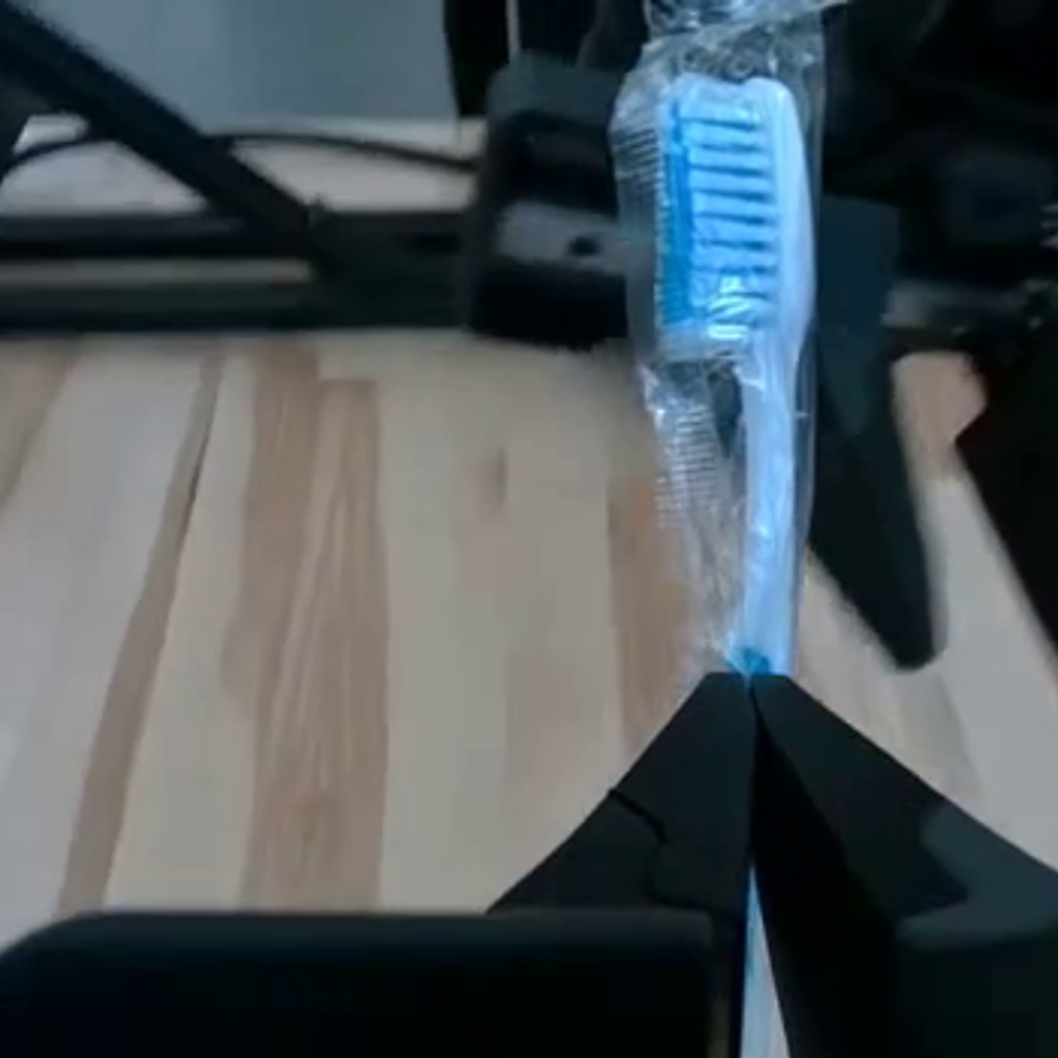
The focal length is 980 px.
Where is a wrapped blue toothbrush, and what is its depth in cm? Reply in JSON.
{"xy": [724, 272], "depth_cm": 11.8}
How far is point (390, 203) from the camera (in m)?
0.53
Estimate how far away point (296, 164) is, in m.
0.55
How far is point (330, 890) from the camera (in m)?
0.33
